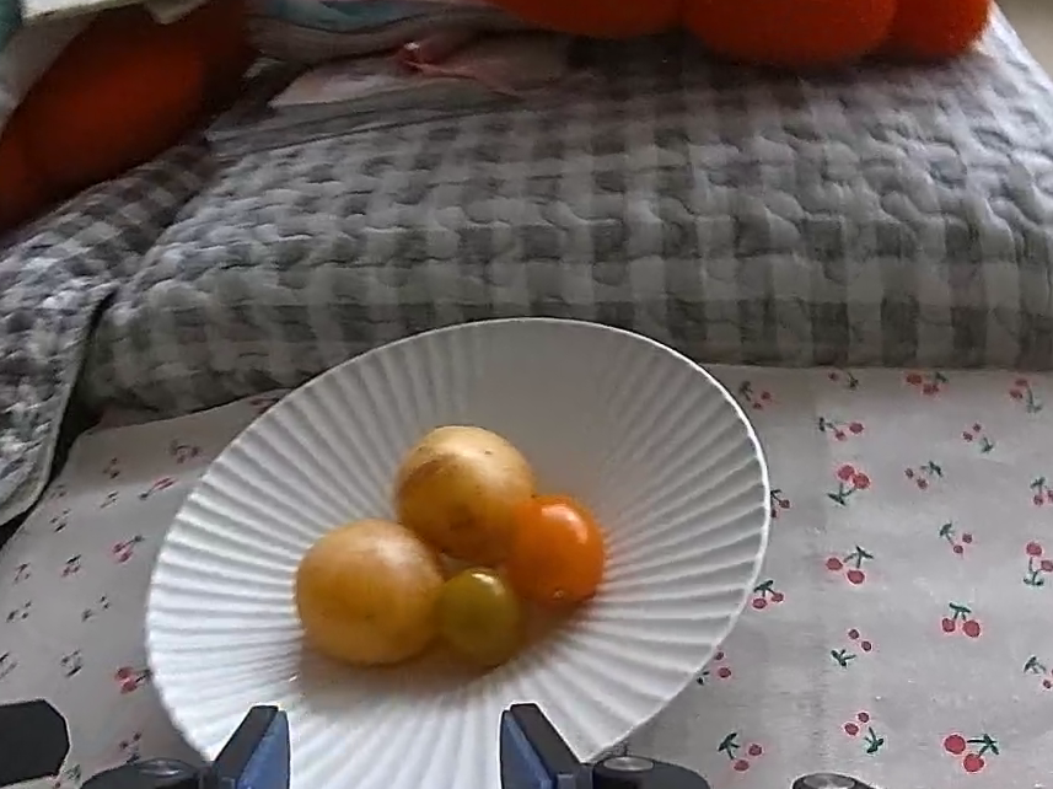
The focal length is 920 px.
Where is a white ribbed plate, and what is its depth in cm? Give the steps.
Position in the image: (618, 425)
Opposite edges: (165, 703), (748, 425)
Span in the image = sqrt((748 - 165)^2 + (703 - 425)^2) = 646 px
True span ≈ 20.5 cm
Distance from the camera = focal length * true span / span in the image = 920 * 20.5 / 646 = 29.2 cm
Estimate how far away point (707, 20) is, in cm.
37.7
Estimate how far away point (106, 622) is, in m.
0.375
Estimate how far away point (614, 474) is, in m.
0.311
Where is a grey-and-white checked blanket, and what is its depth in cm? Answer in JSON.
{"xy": [946, 214], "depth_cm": 30.6}
